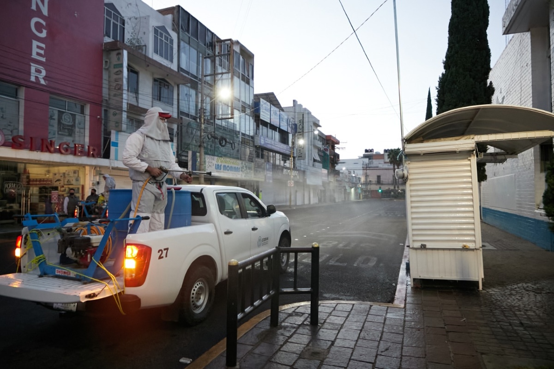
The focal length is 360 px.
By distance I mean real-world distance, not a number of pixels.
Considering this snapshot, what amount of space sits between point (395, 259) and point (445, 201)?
3.60 meters

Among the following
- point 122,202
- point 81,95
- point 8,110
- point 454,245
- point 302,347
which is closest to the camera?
point 302,347

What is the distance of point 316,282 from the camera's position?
4430mm

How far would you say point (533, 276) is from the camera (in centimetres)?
695

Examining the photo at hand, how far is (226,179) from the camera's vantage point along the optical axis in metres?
32.2

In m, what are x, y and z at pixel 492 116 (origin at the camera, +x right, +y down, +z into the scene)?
(3.69, -1.17, 6.20)

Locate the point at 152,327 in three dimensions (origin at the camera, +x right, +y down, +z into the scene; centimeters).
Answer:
(-151, 174, 439)

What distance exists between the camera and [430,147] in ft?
19.7

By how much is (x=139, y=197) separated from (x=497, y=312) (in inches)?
193

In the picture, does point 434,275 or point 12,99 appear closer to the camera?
point 434,275

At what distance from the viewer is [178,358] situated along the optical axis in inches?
141

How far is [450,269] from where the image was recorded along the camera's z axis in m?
5.97

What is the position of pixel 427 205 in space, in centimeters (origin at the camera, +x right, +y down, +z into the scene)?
(255, 36, 614)

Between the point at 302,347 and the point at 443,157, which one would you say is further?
the point at 443,157

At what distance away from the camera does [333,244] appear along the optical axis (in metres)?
11.9

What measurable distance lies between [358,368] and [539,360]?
1.74m

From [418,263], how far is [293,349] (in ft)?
10.7

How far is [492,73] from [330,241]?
40.9 feet

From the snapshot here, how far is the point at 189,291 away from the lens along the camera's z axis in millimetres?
4254

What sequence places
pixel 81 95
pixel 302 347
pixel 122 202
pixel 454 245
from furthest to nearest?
pixel 81 95 → pixel 454 245 → pixel 122 202 → pixel 302 347

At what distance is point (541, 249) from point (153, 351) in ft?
34.7

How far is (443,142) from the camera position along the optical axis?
5910 millimetres

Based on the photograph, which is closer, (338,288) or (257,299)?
(257,299)
